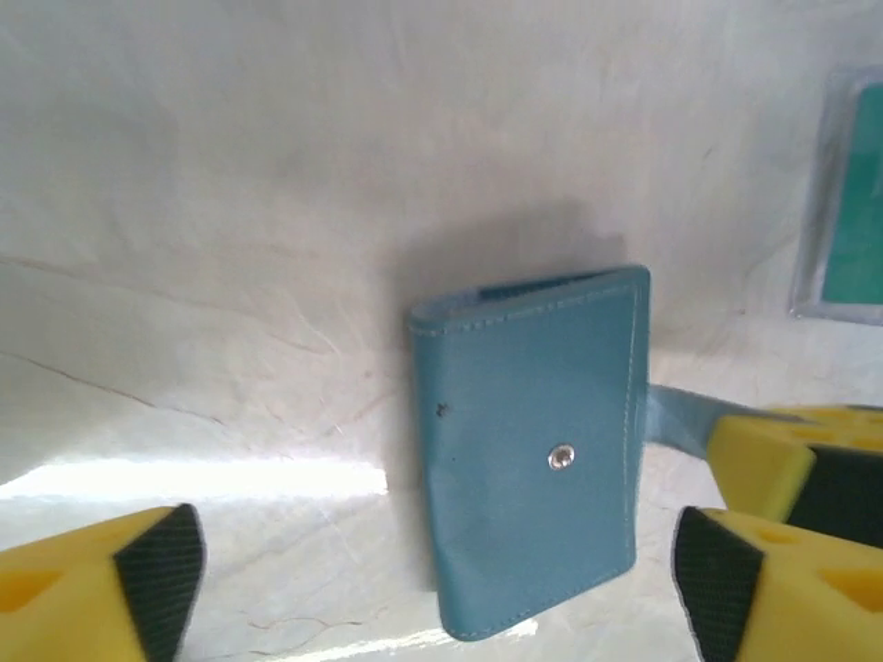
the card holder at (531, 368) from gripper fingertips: 6.4 centimetres
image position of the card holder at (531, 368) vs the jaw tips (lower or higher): higher
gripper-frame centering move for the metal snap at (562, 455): right 3.7 centimetres, down 3.0 centimetres
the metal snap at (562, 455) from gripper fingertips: 7.5 centimetres
